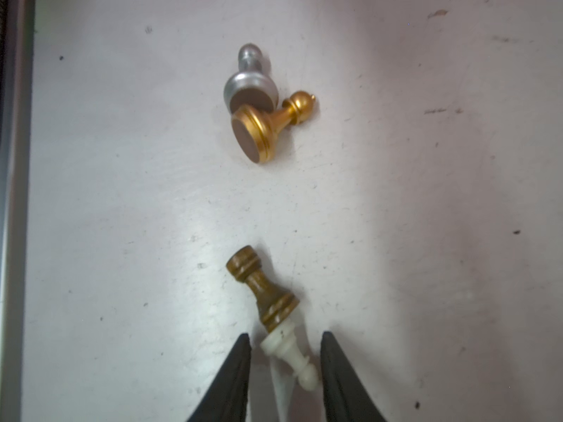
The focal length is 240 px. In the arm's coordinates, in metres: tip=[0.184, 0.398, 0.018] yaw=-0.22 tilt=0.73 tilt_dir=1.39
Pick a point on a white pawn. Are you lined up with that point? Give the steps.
White pawn: pixel (290, 353)
Going straight down, the gripper lands at: (288, 344)
Gap right in the picture ≈ 0.000 m
Gap up in the picture ≈ -0.001 m
Picture right, in the arm's axes = (cos(yaw), sin(yaw)) = (cos(-0.22), sin(-0.22)) = (0.976, -0.218)
Picture up, in the arm's axes = (-sin(yaw), cos(yaw)) = (0.218, 0.976)
Move = gap right × picture right + gap up × picture up = 0.000 × (0.976, -0.218) + (-0.001) × (0.218, 0.976) = (0.000, -0.001) m
Target = tip + move = (0.184, 0.398) + (0.000, -0.001) = (0.184, 0.397) m
Distance to move = √(0.000² + (-0.001)²) = 0.001 m
Lined up (within 0.02 m)? 0.001 < 0.02, so yes
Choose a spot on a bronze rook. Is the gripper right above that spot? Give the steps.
Bronze rook: pixel (259, 288)
Going straight down, the gripper lands at: (288, 344)
Gap right in the picture ≈ -0.012 m
Gap up in the picture ≈ 0.021 m
Picture right, in the arm's axes = (cos(yaw), sin(yaw)) = (cos(-0.22), sin(-0.22)) = (0.976, -0.218)
Picture up, in the arm's axes = (-sin(yaw), cos(yaw)) = (0.218, 0.976)
Move = gap right × picture right + gap up × picture up = -0.012 × (0.976, -0.218) + 0.021 × (0.218, 0.976) = (-0.007, 0.023) m
Target = tip + move = (0.184, 0.398) + (-0.007, 0.023) = (0.177, 0.421) m
Distance to move = √((-0.007)² + 0.023²) = 0.024 m
Lined up (within 0.02 m)? 0.024 ≥ 0.02, so no
